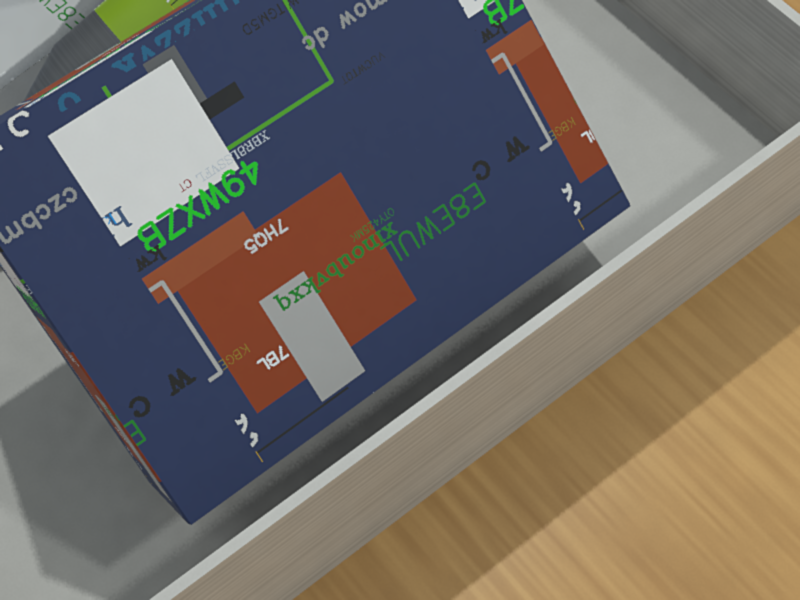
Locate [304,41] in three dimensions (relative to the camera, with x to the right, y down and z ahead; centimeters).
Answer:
(-3.4, -9.2, 50.5)

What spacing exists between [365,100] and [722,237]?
6.34 inches

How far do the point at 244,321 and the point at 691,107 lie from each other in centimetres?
25.2

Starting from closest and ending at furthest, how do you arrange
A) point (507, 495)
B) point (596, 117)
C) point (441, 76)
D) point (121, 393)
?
point (121, 393) → point (441, 76) → point (507, 495) → point (596, 117)

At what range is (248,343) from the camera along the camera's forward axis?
1.668 feet

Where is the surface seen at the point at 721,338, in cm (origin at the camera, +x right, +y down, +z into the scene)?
(13.4, 1.6, 59.0)

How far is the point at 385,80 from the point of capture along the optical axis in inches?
20.39

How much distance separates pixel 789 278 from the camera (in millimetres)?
601

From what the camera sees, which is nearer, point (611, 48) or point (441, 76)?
point (441, 76)

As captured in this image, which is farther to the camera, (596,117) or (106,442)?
(596,117)

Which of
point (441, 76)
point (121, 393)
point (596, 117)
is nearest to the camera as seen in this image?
point (121, 393)

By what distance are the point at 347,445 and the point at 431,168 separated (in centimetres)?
12.2

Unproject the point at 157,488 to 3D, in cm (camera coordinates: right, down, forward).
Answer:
(-9.3, 7.2, 54.2)

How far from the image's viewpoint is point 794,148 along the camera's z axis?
554 millimetres

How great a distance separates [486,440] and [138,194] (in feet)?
0.56

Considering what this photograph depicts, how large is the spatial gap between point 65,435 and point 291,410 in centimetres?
12.1

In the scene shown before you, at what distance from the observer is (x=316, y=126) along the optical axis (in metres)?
0.51

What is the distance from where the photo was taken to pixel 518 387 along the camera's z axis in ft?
1.78

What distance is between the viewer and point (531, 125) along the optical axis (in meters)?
0.54

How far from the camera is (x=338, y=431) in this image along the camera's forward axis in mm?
577

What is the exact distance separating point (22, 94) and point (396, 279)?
250mm

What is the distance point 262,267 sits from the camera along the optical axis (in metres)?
0.51

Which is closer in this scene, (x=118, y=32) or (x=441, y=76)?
(x=441, y=76)
